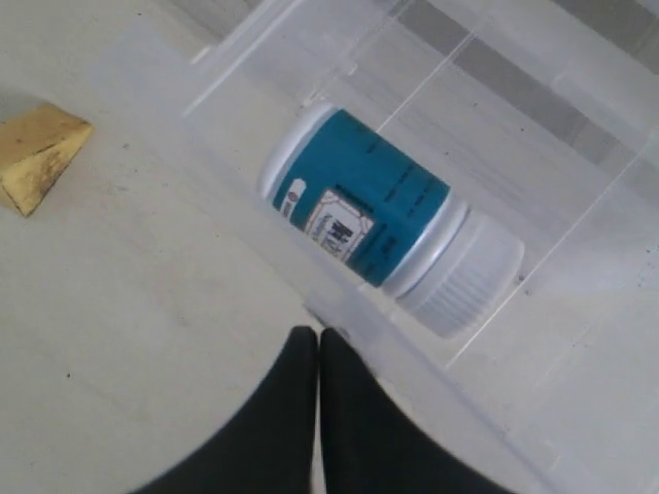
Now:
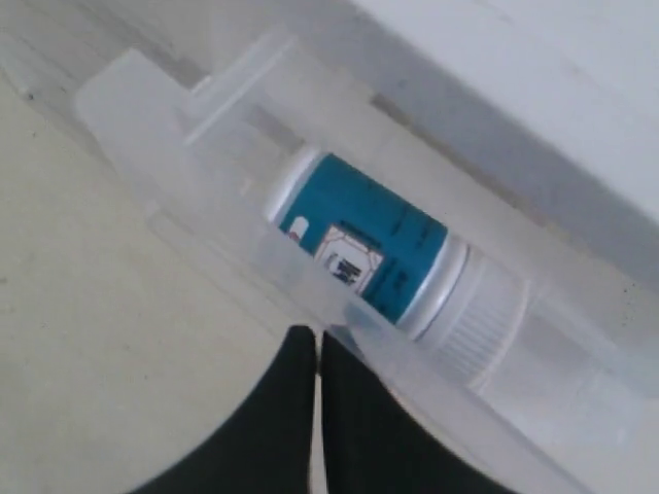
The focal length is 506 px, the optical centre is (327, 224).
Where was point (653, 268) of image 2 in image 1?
out of view
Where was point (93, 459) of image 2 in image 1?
[201, 302]
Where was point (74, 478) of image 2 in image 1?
[186, 316]
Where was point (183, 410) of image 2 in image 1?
[274, 265]
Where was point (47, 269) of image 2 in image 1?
[148, 139]
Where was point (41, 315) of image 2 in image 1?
[147, 180]
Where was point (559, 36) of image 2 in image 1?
out of view
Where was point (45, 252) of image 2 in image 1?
[145, 124]
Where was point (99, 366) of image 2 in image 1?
[200, 226]
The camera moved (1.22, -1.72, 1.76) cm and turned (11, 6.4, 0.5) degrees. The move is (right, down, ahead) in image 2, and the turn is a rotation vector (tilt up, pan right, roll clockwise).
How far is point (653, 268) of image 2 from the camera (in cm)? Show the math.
In image 1: out of view, so can't triangulate
Depth by eye ≈ 9.9 cm
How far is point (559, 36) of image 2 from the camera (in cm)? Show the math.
In image 1: out of view, so can't triangulate
Depth by eye ≈ 10.1 cm
